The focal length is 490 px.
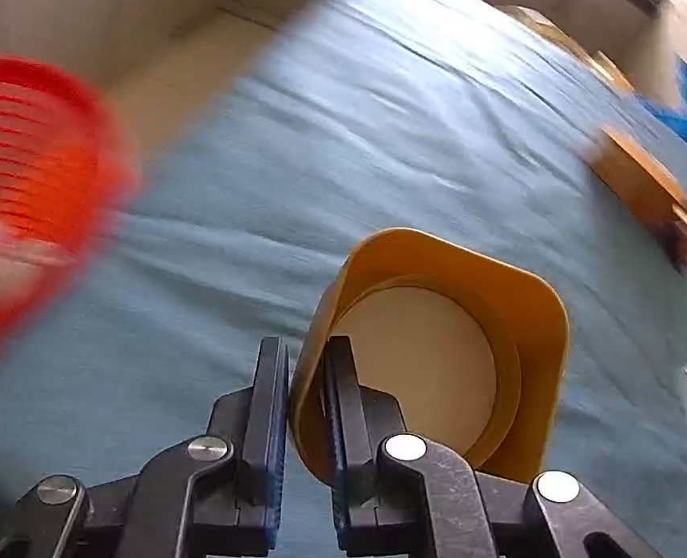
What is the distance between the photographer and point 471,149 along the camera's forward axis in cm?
35.1

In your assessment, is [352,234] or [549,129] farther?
[549,129]

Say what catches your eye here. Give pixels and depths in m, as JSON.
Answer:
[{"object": "squashed yellow paper cup", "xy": [438, 356], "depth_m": 0.143}]

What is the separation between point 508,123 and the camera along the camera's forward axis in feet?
1.31

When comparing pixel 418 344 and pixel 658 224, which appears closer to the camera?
pixel 418 344

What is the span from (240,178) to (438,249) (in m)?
0.14

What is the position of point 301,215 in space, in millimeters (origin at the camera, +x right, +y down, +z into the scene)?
(-22, -33, 251)

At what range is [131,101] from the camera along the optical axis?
122.5 cm

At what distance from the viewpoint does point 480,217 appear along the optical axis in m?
0.31

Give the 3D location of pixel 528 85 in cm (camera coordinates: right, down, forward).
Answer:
(20.4, -20.3, 47.5)

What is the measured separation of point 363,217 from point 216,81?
1.33 meters

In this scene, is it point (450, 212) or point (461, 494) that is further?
point (450, 212)

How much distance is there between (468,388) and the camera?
144 mm

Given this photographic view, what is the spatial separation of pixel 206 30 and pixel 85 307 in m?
1.67

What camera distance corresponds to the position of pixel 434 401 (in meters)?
0.14

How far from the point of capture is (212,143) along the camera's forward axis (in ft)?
0.84

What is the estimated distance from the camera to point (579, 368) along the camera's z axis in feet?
0.88

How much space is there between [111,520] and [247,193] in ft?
0.65
